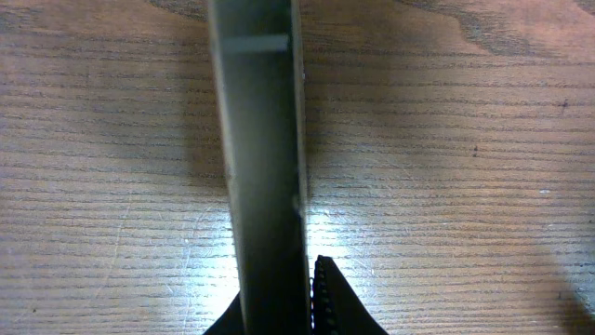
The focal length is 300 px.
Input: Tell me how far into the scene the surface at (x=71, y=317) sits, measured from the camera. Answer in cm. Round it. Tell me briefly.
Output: The surface at (x=71, y=317) has a depth from the camera of 12 cm.
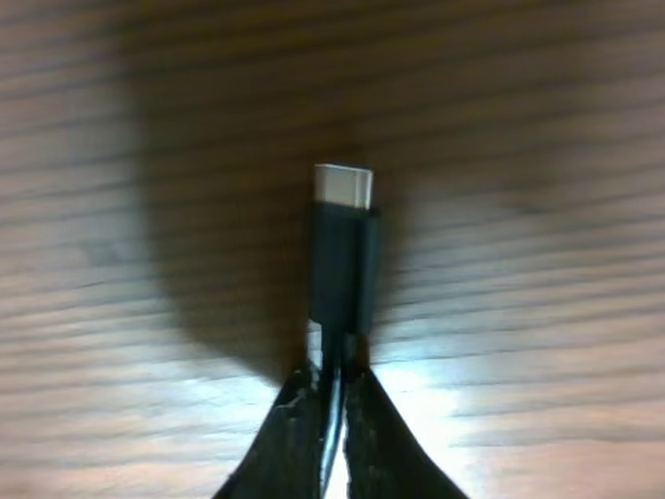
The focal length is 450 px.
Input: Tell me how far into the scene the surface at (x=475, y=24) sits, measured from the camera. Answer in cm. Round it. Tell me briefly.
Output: The surface at (x=475, y=24) has a depth from the camera of 7 cm.
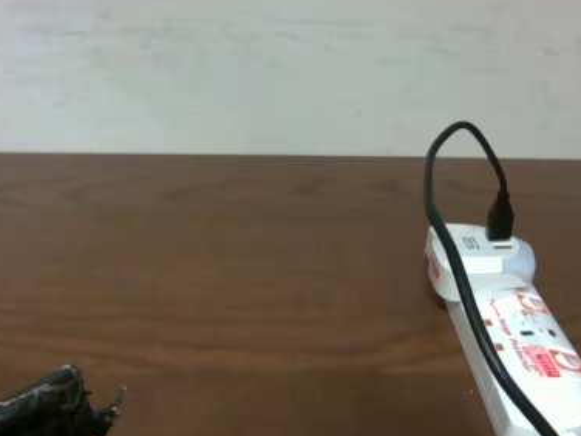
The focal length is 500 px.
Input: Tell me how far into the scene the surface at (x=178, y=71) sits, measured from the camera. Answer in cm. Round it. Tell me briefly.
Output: The surface at (x=178, y=71) has a depth from the camera of 58 cm.
